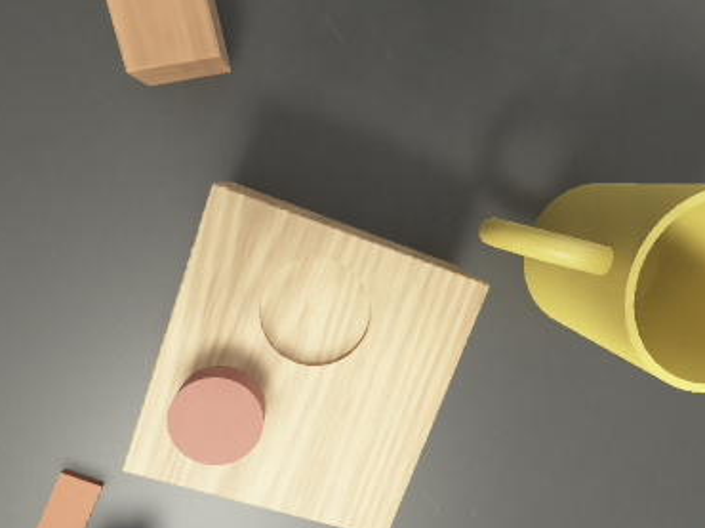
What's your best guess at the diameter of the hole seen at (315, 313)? 1.6 inches.
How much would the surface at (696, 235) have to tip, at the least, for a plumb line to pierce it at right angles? 90 deg.
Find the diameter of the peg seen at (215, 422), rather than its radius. 1.3 inches.
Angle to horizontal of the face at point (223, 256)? 0 deg.
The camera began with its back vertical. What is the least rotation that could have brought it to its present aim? 81 deg.
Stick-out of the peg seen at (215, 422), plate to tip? 0.5 inches.
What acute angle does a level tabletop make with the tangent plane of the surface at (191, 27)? 0 deg.
